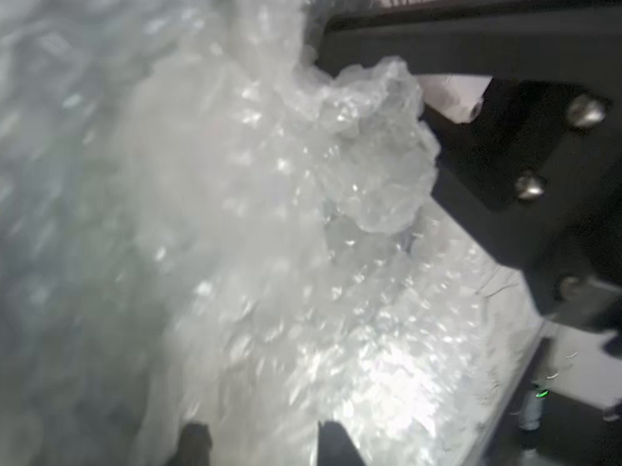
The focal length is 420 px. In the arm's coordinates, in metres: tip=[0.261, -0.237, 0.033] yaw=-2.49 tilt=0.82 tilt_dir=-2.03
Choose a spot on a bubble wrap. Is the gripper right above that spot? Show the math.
Bubble wrap: pixel (62, 228)
Where the gripper would land: (215, 394)
Gap right in the image ~ -0.036 m
Gap up in the image ~ 0.048 m
Image right, in the arm's axes = (cos(yaw), sin(yaw)) = (cos(-2.49), sin(-2.49)) = (-0.795, -0.606)
Image up, in the arm's axes = (-sin(yaw), cos(yaw)) = (0.606, -0.795)
Move = gap right * image right + gap up * image up = -0.036 * (-0.795, -0.606) + 0.048 * (0.606, -0.795) = (0.058, -0.016) m
Goal = tip + move = (0.261, -0.237) + (0.058, -0.016) = (0.319, -0.253) m
Length of the move = sqrt(0.058**2 + (-0.016)**2) = 0.060 m
Lined up (within 0.02 m)? 0.060 >= 0.02, so no
